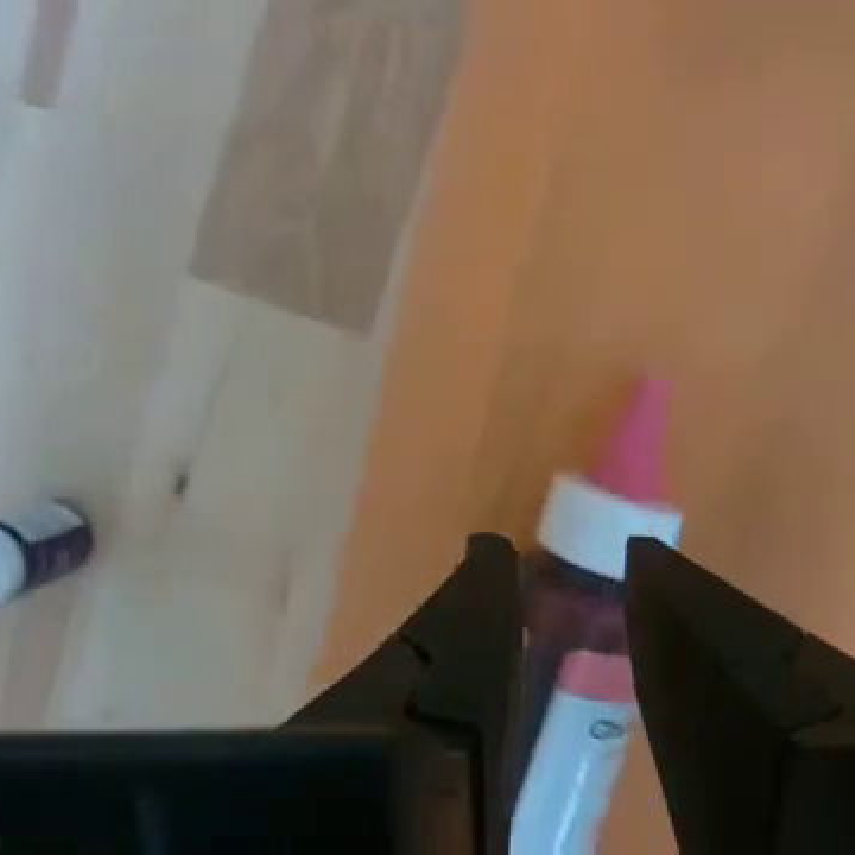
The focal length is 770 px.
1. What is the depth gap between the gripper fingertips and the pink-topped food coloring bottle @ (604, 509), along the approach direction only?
3.7cm.
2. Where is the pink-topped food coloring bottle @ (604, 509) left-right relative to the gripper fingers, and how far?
0.9cm to the right.
